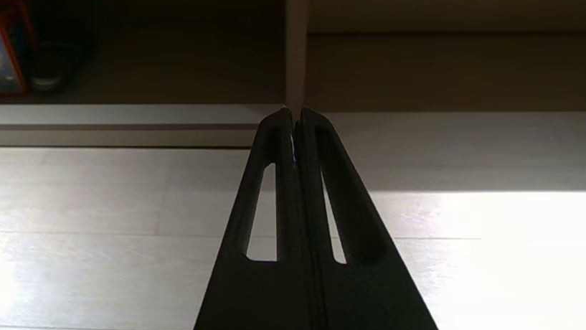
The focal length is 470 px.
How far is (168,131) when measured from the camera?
103.3cm

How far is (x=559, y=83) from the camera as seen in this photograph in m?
1.28

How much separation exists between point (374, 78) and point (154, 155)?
2.041ft

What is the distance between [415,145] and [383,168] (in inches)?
4.32

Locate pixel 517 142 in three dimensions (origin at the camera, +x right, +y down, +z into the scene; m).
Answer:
(0.515, -0.054, 1.117)

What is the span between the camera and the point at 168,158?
3.443ft

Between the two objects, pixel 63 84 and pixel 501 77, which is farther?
pixel 501 77

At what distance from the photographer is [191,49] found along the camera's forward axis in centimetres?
124.5

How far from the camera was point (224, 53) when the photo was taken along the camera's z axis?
48.73 inches

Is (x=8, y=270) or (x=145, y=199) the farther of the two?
(x=145, y=199)

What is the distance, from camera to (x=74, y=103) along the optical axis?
106.8cm

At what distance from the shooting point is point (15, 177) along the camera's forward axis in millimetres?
988

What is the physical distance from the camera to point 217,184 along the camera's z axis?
1002mm

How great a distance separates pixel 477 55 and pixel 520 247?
652 mm

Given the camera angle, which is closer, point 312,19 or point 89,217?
point 89,217

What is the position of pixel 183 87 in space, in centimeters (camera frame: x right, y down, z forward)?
(-27.4, -19.5, 113.0)

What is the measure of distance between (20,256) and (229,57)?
68.7 cm

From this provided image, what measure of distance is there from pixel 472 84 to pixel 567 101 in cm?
22.9

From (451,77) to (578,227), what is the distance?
19.92 inches

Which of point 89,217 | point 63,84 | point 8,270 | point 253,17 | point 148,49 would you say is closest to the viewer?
point 8,270

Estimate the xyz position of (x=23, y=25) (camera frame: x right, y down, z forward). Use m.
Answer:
(-0.651, -0.337, 1.051)

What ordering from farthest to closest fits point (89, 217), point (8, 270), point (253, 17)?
point (253, 17) → point (89, 217) → point (8, 270)

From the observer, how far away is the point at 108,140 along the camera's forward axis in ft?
3.44
